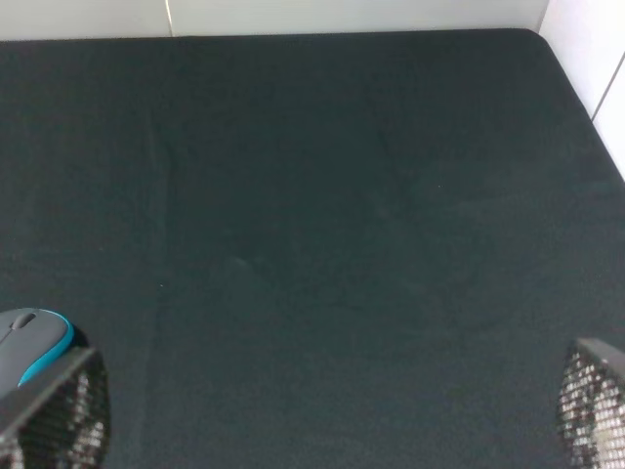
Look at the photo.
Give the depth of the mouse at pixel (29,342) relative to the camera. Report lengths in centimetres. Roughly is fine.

38 cm

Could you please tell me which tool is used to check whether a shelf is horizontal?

A spirit level.

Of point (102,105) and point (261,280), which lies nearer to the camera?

point (261,280)

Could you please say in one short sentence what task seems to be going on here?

The gripper is open over a mostly empty dark surface, but the exact task isn't clear.

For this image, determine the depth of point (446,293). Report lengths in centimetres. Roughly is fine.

45 cm

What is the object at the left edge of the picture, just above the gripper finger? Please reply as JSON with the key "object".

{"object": "computer mouse"}

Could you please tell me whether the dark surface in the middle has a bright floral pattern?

No, it is plain.

